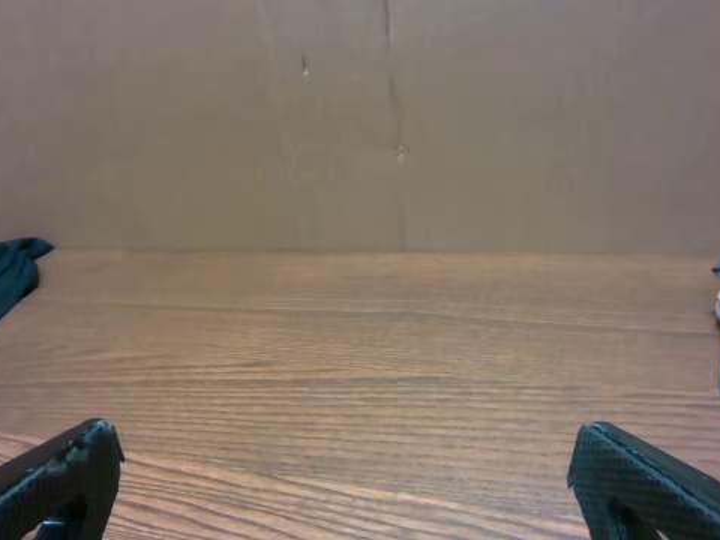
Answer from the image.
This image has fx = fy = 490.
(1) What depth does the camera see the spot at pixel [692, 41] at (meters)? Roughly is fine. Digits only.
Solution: 0.47
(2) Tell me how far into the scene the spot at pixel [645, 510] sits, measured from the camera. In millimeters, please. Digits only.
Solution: 75
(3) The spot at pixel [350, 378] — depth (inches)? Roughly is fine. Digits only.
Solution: 16
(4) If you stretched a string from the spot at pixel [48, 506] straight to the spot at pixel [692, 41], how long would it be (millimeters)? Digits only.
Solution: 599
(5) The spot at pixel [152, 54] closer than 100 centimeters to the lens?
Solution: Yes
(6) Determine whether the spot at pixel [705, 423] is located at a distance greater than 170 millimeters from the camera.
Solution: Yes
